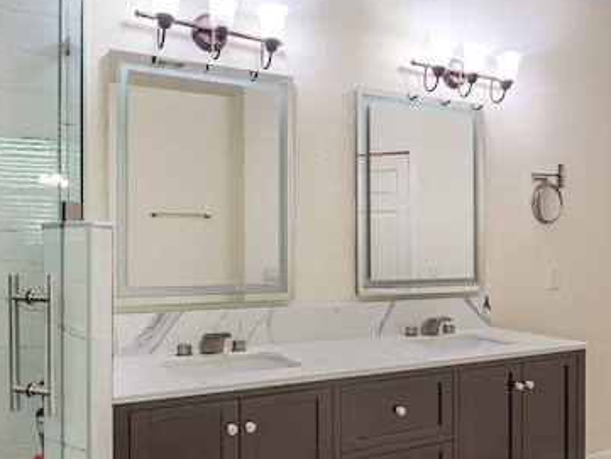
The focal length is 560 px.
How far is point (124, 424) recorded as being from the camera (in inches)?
57.4

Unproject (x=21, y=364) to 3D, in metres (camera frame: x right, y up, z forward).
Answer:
(-0.77, -0.37, 1.53)

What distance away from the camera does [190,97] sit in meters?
2.14

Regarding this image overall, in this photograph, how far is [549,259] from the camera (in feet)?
9.58

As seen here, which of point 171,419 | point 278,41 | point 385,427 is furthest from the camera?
point 278,41

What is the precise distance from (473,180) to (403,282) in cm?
61

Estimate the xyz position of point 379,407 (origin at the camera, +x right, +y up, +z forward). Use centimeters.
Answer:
(24, -58, 180)

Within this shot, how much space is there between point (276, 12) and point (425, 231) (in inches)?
44.2

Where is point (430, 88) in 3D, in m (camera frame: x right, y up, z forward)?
(0.58, 0.64, 2.63)

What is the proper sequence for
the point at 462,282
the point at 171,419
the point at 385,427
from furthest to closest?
the point at 462,282
the point at 385,427
the point at 171,419

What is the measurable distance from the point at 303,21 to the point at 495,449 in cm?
183

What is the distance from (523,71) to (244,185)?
5.33 feet

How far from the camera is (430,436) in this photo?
188 centimetres

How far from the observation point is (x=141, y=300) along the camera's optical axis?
6.67 feet

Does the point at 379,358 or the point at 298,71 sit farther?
the point at 298,71

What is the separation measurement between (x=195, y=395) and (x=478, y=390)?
40.1 inches

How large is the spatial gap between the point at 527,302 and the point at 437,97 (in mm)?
1124

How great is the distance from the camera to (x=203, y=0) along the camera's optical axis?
87.0 inches

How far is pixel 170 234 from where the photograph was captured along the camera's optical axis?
2083 mm

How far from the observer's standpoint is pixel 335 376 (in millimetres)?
1730

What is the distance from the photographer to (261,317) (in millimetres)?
2181

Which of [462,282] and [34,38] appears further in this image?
[462,282]
